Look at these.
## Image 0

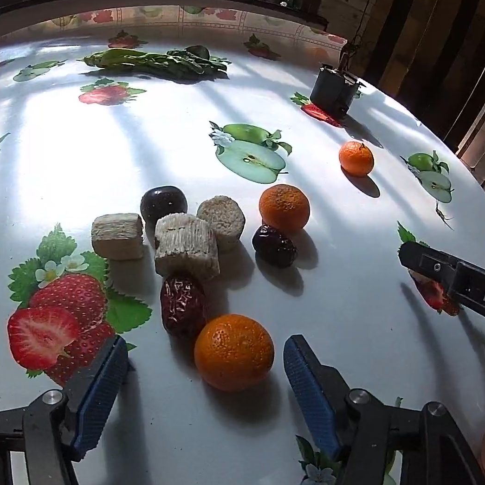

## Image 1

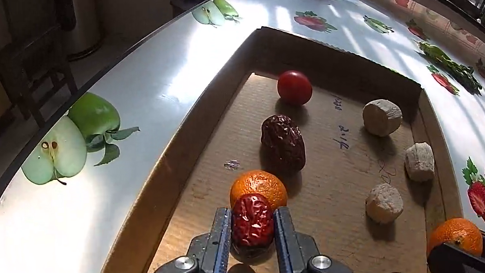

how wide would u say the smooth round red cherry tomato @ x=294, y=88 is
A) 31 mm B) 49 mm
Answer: A) 31 mm
